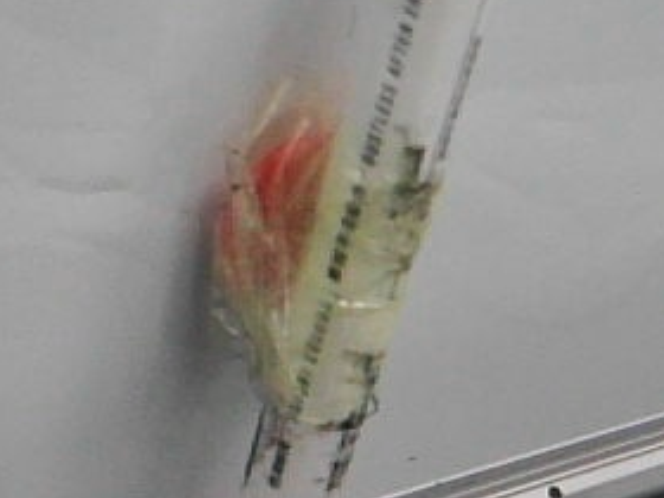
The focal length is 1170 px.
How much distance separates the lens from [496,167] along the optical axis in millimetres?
178

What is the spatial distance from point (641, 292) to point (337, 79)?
0.270 feet

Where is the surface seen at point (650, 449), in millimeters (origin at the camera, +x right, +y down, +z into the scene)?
(67, 42, 241)

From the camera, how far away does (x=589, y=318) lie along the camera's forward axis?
20.8cm

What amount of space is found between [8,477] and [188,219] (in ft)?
0.15

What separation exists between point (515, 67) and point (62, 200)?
0.07 m

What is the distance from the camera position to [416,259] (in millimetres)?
166

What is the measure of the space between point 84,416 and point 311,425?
1.26 inches

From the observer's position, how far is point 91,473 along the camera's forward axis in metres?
0.17

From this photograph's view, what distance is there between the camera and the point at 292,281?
0.16 metres

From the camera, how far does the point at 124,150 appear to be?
14.8cm

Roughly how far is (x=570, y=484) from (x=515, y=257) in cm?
6.4

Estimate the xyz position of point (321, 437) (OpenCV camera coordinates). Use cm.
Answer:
(-0.2, 2.7, 17.0)

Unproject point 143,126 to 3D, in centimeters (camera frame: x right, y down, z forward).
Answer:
(-2.3, -1.5, 14.7)

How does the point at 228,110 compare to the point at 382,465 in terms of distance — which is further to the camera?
the point at 382,465

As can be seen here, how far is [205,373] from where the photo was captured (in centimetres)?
17.3

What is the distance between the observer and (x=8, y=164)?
0.14 m

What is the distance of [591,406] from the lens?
22.3cm

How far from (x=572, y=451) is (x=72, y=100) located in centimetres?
13.0
